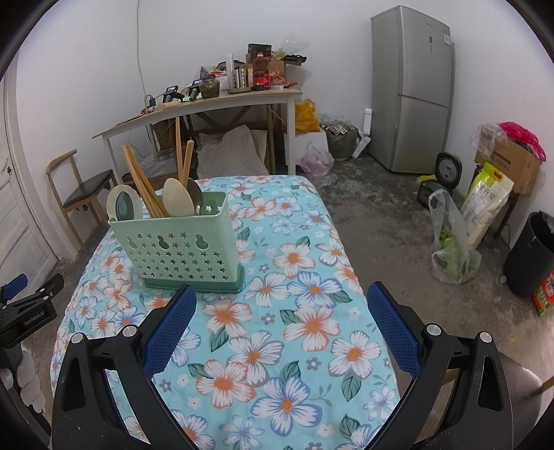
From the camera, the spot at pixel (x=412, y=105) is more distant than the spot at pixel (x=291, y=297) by 39.3 inches.
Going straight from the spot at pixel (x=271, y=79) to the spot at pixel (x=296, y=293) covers 63.9 inches.
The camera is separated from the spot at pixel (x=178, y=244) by 9.7 inches.
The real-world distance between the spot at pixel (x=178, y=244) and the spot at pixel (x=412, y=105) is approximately 73.7 inches.
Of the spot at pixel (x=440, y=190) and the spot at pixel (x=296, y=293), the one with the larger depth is the spot at pixel (x=440, y=190).
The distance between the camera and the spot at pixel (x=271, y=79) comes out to 52.9 inches.
